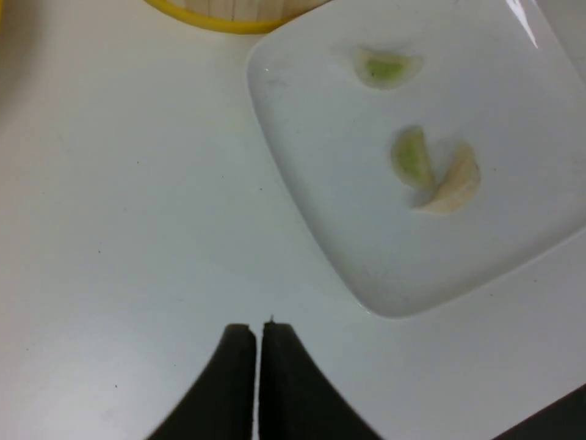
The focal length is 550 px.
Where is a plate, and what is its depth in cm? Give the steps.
Location: (526, 202)
Endpoints: (295, 203), (565, 56)
Size in pixels = sqrt((565 - 295)^2 + (203 - 56)^2) = 307 px
Physical size ≈ 23.8 cm
Depth = focal length * physical size / size in pixels = 550 * 23.8 / 307 = 42.6 cm
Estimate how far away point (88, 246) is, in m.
0.395
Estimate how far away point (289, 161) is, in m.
0.408
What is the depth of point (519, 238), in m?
0.415
